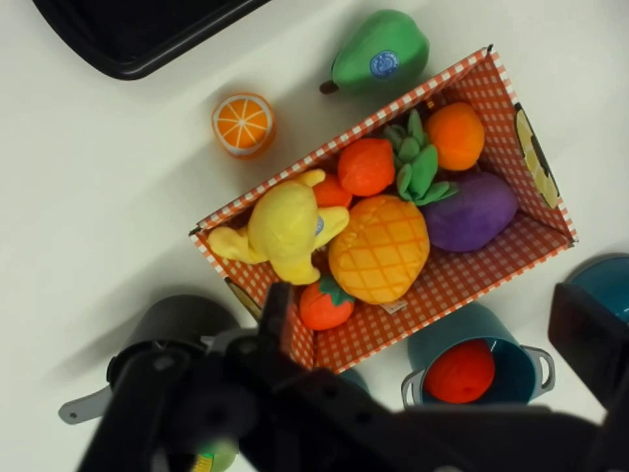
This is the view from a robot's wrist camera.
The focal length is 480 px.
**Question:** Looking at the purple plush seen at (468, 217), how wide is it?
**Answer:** 50 millimetres

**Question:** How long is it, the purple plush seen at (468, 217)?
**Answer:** 82 millimetres

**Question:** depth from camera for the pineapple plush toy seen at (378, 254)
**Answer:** 400 millimetres

